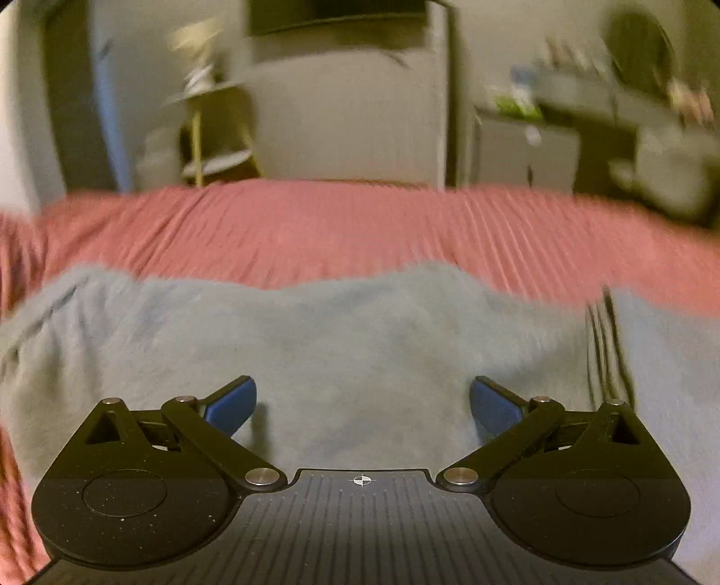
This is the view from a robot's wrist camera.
Q1. Work out how far the surface at (213,362) is from the camera's viewpoint. Tell me briefly.
A1. That's 18.2 cm.

Q2. How much further from the lens than the surface at (287,302) is the surface at (343,36)? Tell me briefly.
A2. That's about 109.6 cm.

Q3. Which would the camera see as farther away: the surface at (476,81) or the surface at (469,432)? Tell me briefly.
A3. My answer is the surface at (476,81).

Q4. Nearer to camera: the surface at (474,92), or the surface at (501,197)? Tell me briefly.
A4. The surface at (501,197) is closer.

Q5. Roughly how far is the surface at (343,36) from the surface at (476,81) in the actual scene? Tell me briefly.
A5. roughly 69.0 cm

Q6. How much is the distance from the surface at (469,432) to the surface at (474,92)? Tell me briefly.
A6. Close to 160.2 cm.

